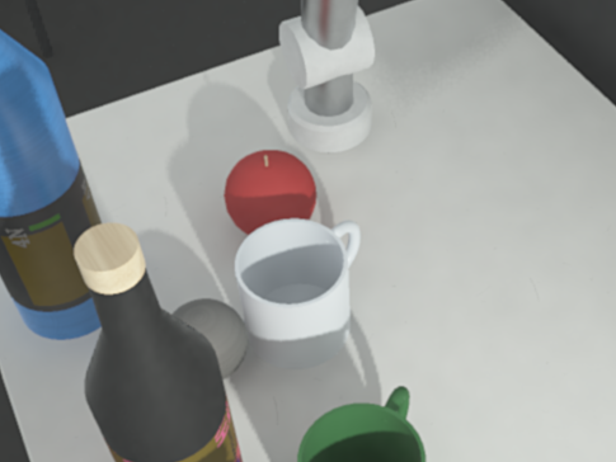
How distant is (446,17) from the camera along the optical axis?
1.026m

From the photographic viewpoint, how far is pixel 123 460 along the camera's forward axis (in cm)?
53.3

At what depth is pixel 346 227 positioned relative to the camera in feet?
2.417

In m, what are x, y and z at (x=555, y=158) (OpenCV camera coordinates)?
(0.239, -0.070, 0.875)

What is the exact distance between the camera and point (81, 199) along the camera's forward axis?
27.12 inches

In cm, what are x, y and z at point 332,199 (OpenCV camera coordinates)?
(2.3, -2.9, 85.6)

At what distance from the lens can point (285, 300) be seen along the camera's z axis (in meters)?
0.779

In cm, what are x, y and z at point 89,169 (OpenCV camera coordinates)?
(-21.1, -5.9, 89.9)

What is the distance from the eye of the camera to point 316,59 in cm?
81.1

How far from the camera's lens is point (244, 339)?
710 millimetres

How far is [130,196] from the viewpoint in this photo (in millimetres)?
873

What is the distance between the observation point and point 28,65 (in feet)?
1.998
